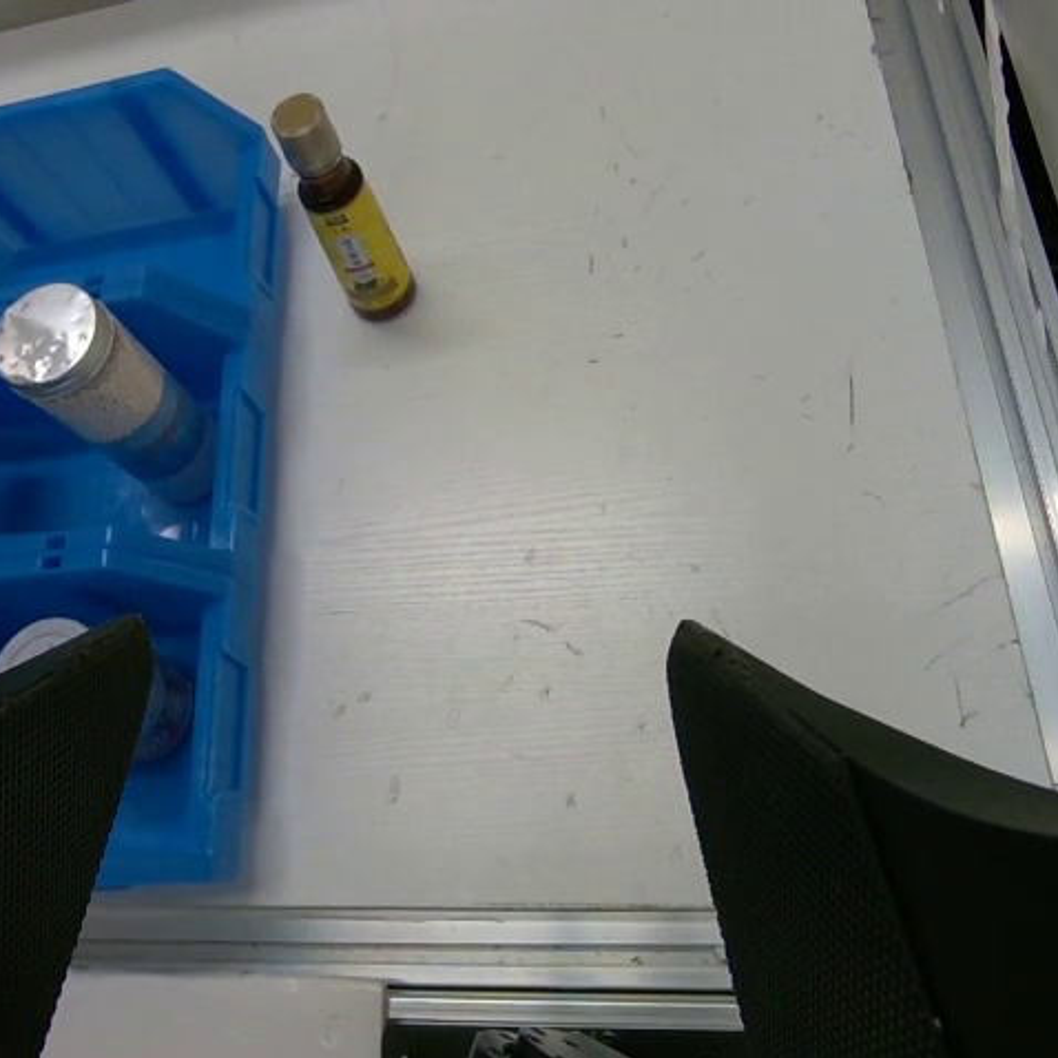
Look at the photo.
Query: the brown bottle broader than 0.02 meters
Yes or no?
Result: Yes
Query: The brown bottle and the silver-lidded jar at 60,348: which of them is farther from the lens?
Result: brown bottle
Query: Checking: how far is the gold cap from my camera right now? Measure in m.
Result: 0.419
